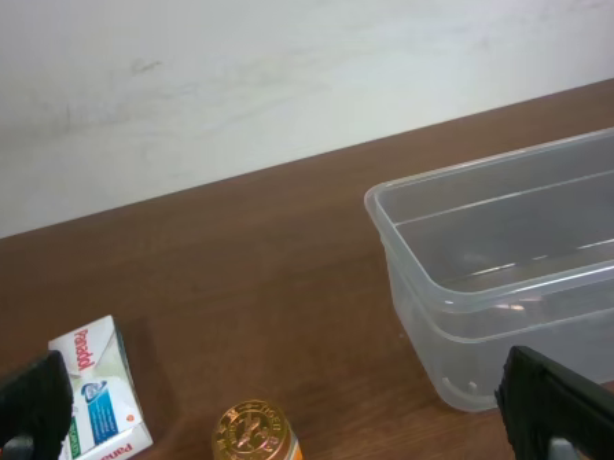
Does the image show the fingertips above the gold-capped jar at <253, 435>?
yes
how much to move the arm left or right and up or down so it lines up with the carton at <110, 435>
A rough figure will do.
left by 107 mm and down by 163 mm
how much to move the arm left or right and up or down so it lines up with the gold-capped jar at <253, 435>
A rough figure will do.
left by 17 mm and down by 121 mm
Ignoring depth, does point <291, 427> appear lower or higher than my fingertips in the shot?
lower
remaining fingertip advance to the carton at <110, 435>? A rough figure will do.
109 mm
